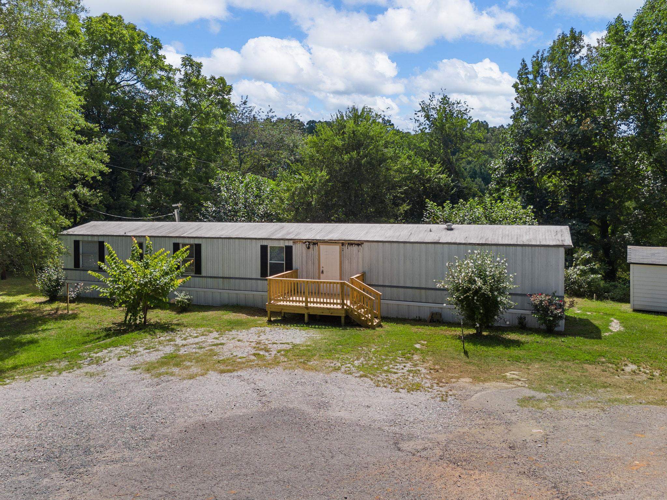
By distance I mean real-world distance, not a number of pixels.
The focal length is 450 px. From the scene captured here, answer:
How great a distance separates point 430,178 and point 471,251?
63.3 feet

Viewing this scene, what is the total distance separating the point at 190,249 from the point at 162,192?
16623 mm

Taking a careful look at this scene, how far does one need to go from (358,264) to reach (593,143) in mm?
18780

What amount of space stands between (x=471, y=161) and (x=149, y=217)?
47.1 meters

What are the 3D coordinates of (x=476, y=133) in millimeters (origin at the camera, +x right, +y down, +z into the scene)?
(12785, -10429, 39969)

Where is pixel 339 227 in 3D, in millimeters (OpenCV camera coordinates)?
(251, -895, 17703)

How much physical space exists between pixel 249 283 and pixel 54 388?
8.93m

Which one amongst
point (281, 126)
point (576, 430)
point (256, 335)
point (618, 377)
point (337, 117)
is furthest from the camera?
point (281, 126)

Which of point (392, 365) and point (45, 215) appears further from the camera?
point (45, 215)

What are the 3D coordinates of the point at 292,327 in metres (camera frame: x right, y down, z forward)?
(-1.27, 2.42, 13.92)

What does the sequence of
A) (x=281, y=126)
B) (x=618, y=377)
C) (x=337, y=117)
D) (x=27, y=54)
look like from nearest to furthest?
(x=618, y=377)
(x=27, y=54)
(x=337, y=117)
(x=281, y=126)

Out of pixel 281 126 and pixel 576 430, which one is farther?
pixel 281 126

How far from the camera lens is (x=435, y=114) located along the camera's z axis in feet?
128

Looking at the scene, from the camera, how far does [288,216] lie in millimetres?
28375

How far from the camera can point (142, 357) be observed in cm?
1090

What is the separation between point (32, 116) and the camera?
15.5 meters

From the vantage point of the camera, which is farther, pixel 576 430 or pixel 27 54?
pixel 27 54

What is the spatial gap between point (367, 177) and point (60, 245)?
17.3 metres

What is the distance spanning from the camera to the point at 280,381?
8938mm

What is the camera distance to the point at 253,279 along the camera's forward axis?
1719 cm

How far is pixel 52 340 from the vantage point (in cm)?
1311

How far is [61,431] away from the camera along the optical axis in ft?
22.4

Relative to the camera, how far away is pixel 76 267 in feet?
66.3
